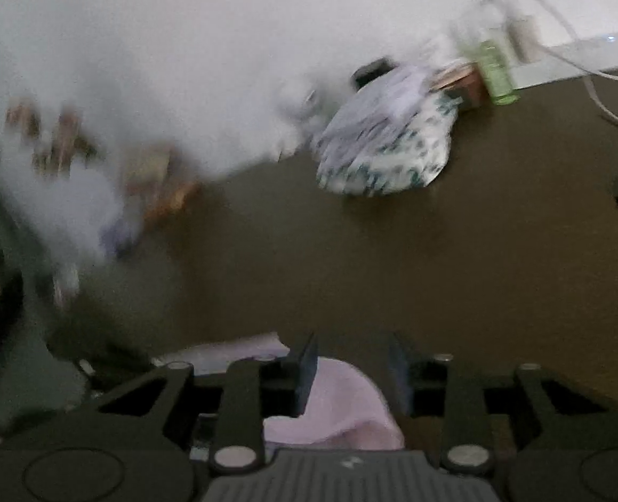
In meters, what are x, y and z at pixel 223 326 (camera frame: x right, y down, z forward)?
(-0.092, 0.081, 0.417)

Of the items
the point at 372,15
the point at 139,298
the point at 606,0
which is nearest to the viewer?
the point at 606,0

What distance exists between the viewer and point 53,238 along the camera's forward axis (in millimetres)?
2489

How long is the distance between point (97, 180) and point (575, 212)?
127.2 cm

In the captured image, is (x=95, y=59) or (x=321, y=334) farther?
(x=95, y=59)

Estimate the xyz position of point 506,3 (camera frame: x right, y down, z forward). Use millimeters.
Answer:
(259, -340, 418)

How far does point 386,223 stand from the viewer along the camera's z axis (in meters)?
0.387

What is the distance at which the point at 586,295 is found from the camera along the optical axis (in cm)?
19.7

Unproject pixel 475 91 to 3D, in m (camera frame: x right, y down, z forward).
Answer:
(0.219, -0.216, 0.472)

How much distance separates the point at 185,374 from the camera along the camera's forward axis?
0.089 m

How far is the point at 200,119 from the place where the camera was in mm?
891

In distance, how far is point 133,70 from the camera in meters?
0.879

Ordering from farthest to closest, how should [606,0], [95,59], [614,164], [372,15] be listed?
[95,59]
[372,15]
[606,0]
[614,164]

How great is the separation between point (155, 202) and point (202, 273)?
51.6 centimetres

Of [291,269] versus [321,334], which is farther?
[291,269]

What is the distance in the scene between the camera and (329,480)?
4.9 centimetres

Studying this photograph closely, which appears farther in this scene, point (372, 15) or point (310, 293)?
point (372, 15)

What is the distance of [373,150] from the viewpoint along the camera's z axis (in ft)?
1.347

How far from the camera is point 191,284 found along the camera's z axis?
556 mm

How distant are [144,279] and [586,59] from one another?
0.811 meters

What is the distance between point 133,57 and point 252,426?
3.391 ft

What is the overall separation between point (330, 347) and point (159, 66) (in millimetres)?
825

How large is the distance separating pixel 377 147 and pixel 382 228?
0.090 m
